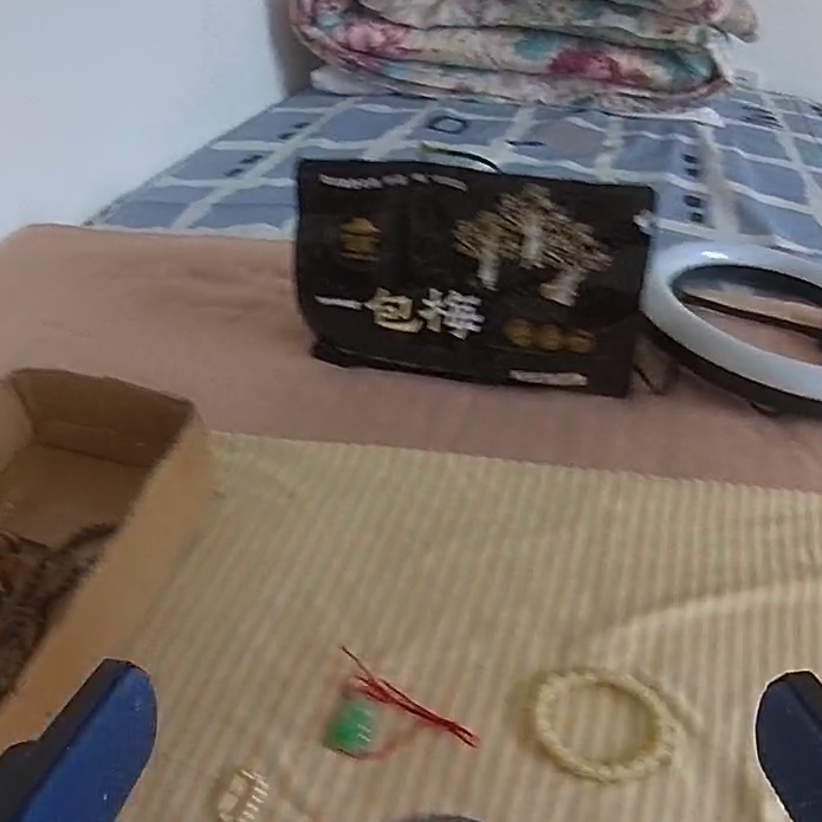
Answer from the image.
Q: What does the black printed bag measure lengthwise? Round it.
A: Around 23 cm long.
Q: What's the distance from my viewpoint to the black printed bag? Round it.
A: The depth is 46 cm.
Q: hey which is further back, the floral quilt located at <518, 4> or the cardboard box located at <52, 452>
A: It would be the floral quilt.
